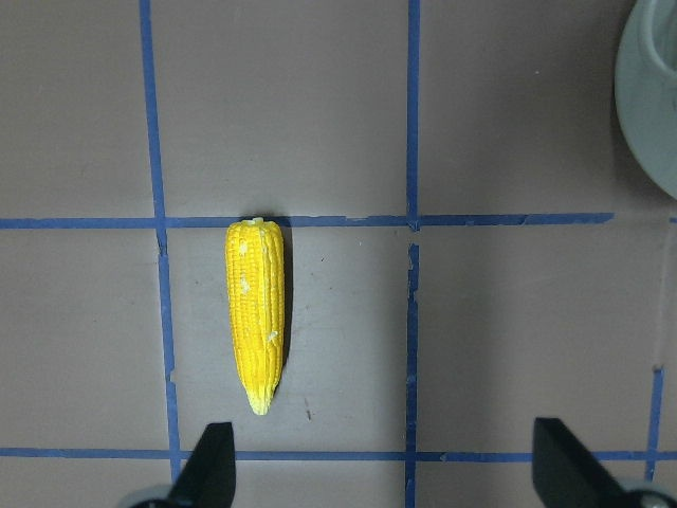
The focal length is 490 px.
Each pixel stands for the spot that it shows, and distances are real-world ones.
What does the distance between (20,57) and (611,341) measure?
2.014ft

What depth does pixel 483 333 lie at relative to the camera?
47.4cm

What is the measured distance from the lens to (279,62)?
43.9 cm

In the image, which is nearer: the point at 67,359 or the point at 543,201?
the point at 543,201

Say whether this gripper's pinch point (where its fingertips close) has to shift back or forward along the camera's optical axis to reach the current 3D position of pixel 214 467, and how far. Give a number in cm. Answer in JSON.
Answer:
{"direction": "back", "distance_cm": 3.7}

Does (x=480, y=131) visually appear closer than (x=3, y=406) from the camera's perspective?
Yes

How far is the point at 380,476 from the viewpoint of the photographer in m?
0.50

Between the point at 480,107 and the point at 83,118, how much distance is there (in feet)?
1.20

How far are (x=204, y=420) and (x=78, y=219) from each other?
23.3cm

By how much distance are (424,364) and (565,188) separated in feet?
0.69

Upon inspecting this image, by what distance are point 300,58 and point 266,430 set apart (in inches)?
14.22

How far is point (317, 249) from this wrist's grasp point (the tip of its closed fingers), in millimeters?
314

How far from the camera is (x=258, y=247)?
1.379 feet

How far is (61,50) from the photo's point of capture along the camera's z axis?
1.452ft

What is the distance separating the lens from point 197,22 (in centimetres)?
43.5

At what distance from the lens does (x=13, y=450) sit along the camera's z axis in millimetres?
509

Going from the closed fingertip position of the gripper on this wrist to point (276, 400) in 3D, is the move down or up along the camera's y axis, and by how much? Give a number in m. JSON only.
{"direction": "down", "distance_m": 0.090}

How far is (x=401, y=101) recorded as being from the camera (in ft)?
1.45

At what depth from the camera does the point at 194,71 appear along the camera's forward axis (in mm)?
443

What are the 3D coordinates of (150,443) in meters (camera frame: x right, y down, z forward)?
(-0.198, 0.197, 0.503)

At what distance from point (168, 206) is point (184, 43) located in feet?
0.48

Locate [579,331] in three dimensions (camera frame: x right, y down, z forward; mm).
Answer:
(227, 76, 470)

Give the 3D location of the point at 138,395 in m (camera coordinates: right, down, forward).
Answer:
(-0.208, 0.144, 0.495)

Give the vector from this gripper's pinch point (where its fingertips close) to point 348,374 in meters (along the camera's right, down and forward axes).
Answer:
(-0.007, 0.061, 0.324)

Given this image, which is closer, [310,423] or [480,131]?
[480,131]
